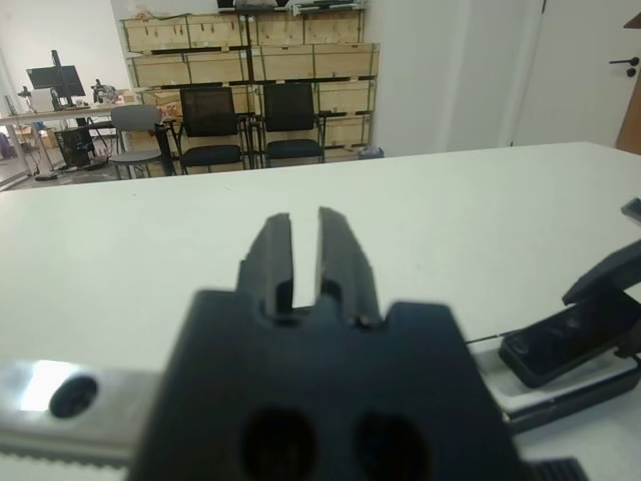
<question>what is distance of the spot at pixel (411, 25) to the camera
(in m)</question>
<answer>Looks like 2.25 m.</answer>
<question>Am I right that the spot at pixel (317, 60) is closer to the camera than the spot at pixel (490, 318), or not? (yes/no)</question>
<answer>no</answer>
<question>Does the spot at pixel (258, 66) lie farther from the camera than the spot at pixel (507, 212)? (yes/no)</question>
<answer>yes</answer>
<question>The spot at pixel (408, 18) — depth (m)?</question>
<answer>Somewhere near 2.23 m.</answer>
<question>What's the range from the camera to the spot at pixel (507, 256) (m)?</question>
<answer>The camera is 0.30 m from the spot at pixel (507, 256).</answer>
